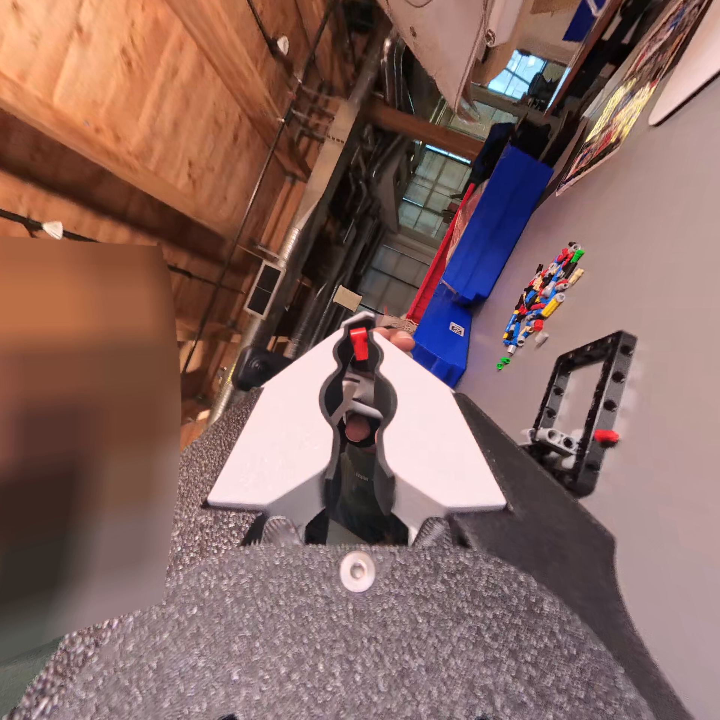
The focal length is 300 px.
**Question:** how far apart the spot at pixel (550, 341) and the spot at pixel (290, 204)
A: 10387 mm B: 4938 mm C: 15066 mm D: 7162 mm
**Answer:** B

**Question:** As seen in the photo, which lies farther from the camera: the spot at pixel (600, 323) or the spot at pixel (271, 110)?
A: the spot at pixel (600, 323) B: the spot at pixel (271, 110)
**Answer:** B

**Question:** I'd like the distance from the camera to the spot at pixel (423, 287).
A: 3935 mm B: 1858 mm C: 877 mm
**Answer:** C

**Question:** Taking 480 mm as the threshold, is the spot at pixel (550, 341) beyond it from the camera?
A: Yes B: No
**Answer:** B

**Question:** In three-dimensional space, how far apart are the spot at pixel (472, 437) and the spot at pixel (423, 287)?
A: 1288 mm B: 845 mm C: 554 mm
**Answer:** B

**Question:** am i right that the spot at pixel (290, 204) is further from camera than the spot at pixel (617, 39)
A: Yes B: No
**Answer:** A

